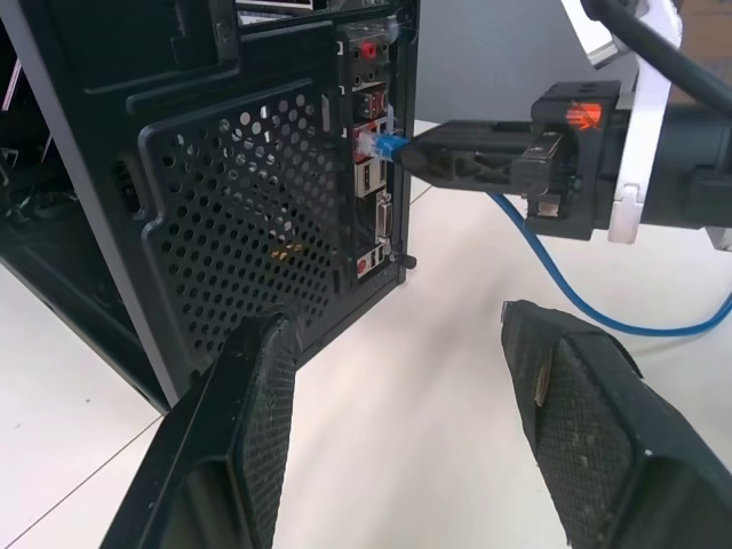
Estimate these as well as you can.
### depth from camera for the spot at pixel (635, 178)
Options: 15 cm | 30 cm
15 cm

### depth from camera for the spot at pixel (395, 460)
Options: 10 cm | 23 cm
23 cm

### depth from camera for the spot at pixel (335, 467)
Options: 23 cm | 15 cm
23 cm

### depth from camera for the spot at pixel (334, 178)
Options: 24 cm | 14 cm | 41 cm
24 cm

